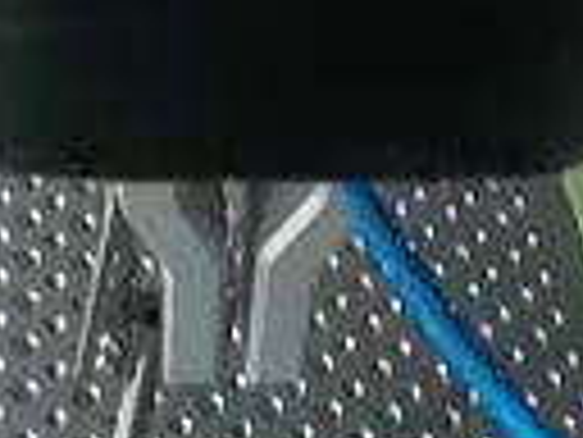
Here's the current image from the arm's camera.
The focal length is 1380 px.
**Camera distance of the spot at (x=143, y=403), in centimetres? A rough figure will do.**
31

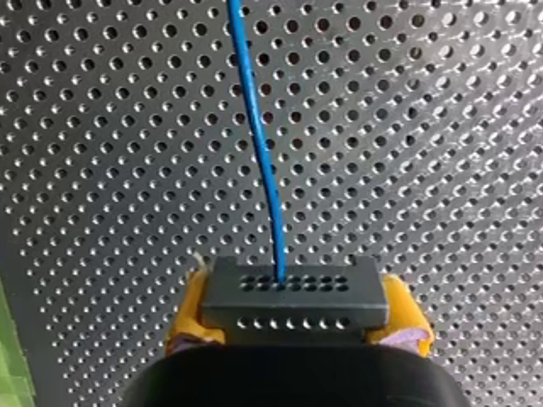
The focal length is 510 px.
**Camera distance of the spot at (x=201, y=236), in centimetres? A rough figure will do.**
42

